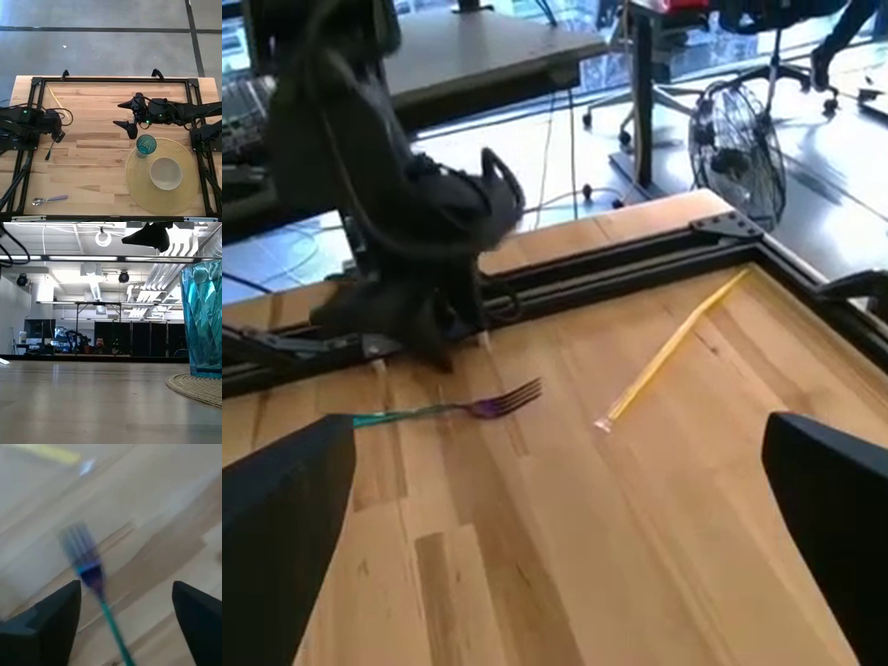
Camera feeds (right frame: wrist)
- Is the fork seen at (x=446, y=408) on the gripper's right or left side?
1. right 2. left
- 2
- How much approach distance remains between the fingertips and the fork seen at (x=446, y=408)?
1. 0.383 metres 2. 0.804 metres
- 1
